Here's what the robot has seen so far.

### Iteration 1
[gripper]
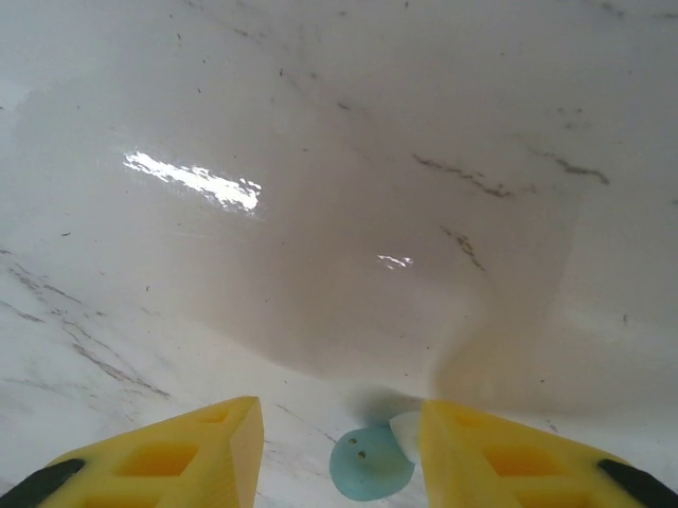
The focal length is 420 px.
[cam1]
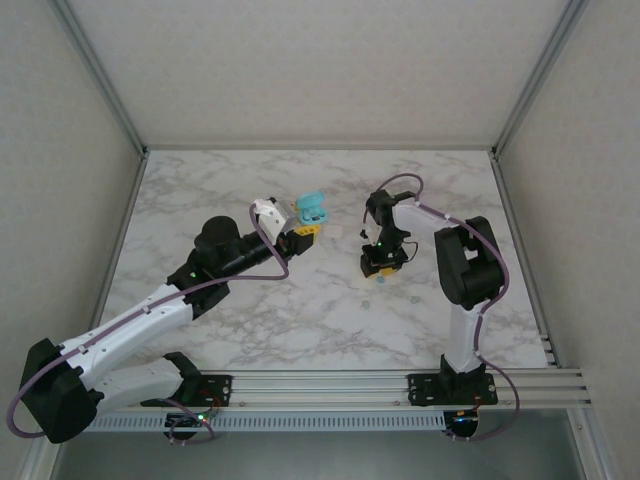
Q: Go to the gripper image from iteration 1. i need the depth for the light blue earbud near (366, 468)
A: 95 mm

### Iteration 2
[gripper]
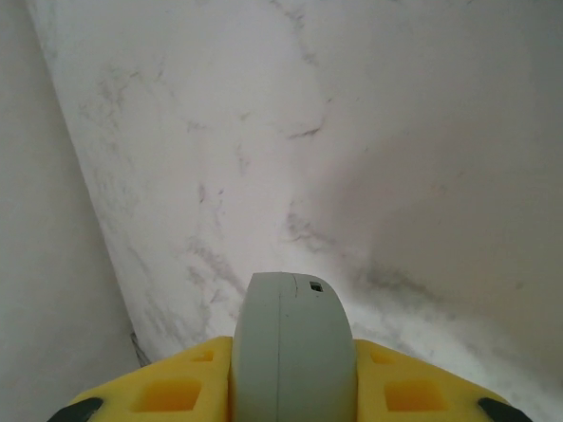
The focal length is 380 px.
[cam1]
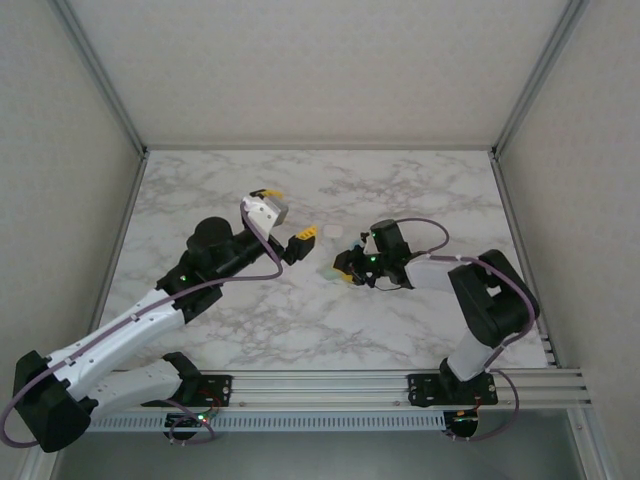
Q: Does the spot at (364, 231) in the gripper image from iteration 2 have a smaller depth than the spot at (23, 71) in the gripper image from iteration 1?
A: No
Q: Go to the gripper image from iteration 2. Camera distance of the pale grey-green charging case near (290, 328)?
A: 77 mm
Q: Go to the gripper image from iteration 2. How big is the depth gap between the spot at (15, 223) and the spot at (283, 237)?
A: 440 mm
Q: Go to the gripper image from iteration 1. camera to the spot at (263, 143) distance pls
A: 71 mm
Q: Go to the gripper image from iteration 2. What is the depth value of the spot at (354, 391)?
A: 72 mm
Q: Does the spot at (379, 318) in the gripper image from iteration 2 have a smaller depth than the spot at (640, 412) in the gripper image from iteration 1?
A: No
